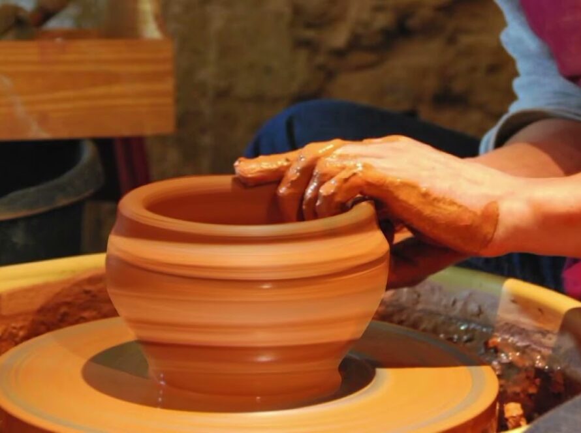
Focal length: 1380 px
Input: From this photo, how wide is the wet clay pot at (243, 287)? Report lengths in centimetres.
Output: around 17.8 cm
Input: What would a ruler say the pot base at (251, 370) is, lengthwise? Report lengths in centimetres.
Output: around 12.8 cm
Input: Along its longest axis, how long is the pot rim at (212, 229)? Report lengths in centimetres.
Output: around 17.2 cm
